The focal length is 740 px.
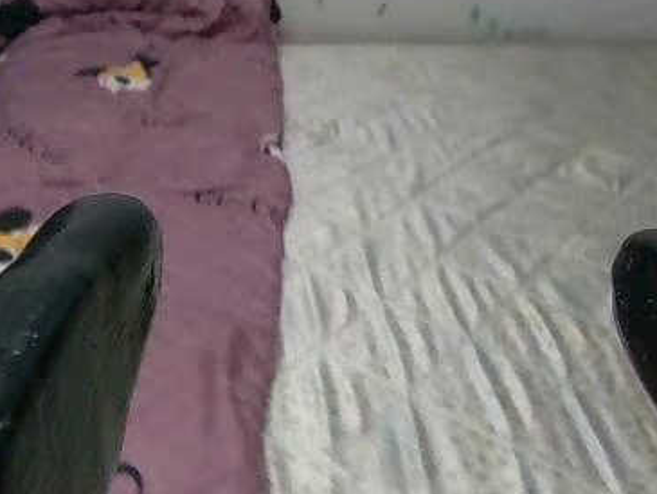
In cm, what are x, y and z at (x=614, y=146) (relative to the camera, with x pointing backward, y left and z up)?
(-103.7, -40.9, 14.4)

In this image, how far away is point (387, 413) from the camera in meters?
0.611

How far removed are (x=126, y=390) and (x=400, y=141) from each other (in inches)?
37.95

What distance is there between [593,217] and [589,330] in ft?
0.711

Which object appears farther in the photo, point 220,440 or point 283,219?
point 283,219

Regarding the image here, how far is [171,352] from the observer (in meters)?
0.622

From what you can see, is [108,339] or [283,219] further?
[283,219]

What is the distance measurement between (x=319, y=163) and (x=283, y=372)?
392mm

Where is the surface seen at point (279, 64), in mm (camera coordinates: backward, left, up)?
(-1281, 89, 325)

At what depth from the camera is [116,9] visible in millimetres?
1249

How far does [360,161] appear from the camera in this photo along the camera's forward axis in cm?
97.7

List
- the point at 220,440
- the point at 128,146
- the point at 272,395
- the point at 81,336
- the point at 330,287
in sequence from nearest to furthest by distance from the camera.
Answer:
the point at 81,336 < the point at 220,440 < the point at 272,395 < the point at 330,287 < the point at 128,146

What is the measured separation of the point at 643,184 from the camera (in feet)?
3.100

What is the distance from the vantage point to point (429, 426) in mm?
601

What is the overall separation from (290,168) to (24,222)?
0.330 metres

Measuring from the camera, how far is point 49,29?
4.034ft

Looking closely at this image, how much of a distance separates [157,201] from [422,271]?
0.307 meters

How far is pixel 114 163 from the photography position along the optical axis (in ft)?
2.957

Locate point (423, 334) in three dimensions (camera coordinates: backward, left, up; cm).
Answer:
(-69.1, -8.8, -8.1)

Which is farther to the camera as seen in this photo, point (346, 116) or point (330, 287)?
point (346, 116)

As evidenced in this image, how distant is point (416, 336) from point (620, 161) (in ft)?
1.603

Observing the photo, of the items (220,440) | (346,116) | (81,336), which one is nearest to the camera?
(81,336)

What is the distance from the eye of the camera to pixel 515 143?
103.8cm
